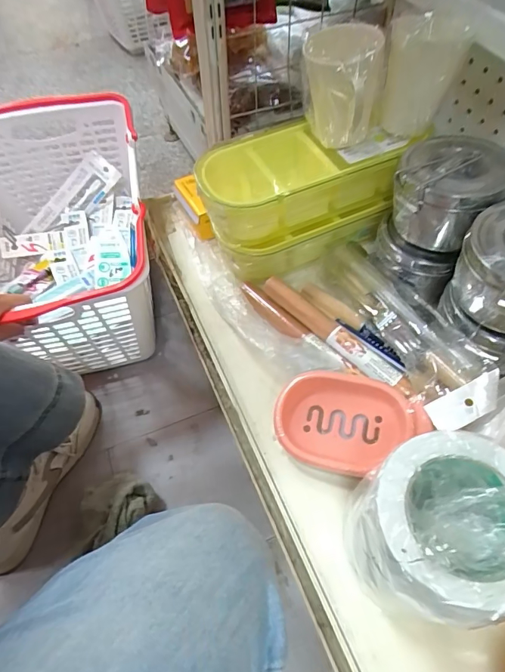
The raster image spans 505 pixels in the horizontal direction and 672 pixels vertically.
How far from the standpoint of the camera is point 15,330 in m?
0.52

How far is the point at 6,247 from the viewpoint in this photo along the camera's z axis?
75.0 cm

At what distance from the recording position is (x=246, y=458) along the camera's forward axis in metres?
0.50

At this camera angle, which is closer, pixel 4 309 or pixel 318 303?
pixel 4 309

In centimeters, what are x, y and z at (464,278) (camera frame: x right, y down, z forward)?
(21.9, -5.9, 44.0)

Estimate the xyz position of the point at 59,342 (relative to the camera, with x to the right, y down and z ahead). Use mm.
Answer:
(-261, 9, 575)

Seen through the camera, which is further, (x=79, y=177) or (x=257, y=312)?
(x=79, y=177)

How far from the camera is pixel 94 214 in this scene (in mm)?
791

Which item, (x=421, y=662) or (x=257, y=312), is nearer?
(x=421, y=662)

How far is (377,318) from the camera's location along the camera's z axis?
50.8 centimetres

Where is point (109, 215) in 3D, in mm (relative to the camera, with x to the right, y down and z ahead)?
(-267, -225, 793)

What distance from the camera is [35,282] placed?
0.71 meters

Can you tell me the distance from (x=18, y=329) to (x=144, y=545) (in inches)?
12.74

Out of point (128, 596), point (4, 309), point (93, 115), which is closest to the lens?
point (128, 596)

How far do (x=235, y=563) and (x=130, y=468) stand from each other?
32.9cm

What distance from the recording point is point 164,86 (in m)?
0.95

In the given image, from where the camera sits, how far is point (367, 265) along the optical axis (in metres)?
0.57

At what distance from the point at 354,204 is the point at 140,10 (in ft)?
3.14

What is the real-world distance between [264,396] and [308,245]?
0.679 ft

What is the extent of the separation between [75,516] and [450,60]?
687 mm

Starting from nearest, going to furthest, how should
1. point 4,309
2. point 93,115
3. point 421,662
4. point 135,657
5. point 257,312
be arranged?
point 135,657 → point 421,662 → point 4,309 → point 257,312 → point 93,115

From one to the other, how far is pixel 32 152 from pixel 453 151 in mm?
664

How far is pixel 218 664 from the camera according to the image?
11.40 inches
